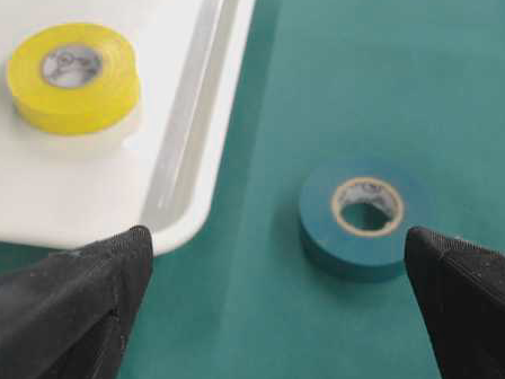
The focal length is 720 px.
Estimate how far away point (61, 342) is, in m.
0.11
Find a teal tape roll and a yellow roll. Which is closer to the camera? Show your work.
Teal tape roll: pixel (354, 253), depth ≈ 36.1 cm
Yellow roll: pixel (73, 84), depth ≈ 42.0 cm
Comparison: 36.1 < 42.0
Closer to the camera: teal tape roll
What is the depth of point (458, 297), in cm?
13.3
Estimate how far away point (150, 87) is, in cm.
44.4
